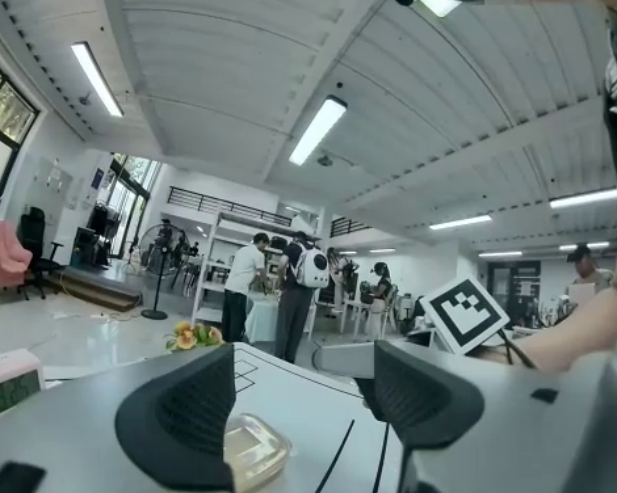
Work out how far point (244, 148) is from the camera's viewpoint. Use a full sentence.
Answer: In camera coordinates, point (244, 148) has a depth of 2.90 m.
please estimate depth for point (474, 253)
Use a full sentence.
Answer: The estimated depth of point (474, 253) from the camera is 4.56 m.
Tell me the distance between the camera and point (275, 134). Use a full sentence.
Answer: Along the camera's viewing axis, point (275, 134) is 2.47 m out.
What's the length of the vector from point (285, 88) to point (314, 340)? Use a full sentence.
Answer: The actual distance between point (285, 88) and point (314, 340) is close to 3.51 m.
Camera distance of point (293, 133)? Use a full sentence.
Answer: The depth of point (293, 133) is 2.41 m.
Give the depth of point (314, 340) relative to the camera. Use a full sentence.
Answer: The distance from the camera to point (314, 340) comes out to 3.12 m.
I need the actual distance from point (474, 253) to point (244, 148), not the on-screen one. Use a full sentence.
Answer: The straight-line distance between point (474, 253) and point (244, 148) is 6.13 m.
